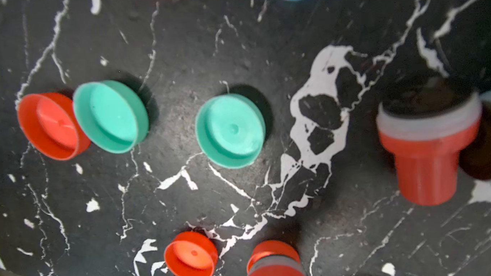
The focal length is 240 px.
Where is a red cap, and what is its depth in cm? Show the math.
Position in the image: (191, 255)
Opposite edges: (168, 245), (214, 268)
Apparent size = √((214 − 168)² + (268 − 245)²) = 51 px
True size ≈ 2.6 cm
Distance = focal length × true size / apparent size = 240 × 2.6 / 51 = 12.2 cm
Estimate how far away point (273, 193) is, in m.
0.108
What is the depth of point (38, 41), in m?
0.094
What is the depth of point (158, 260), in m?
0.137
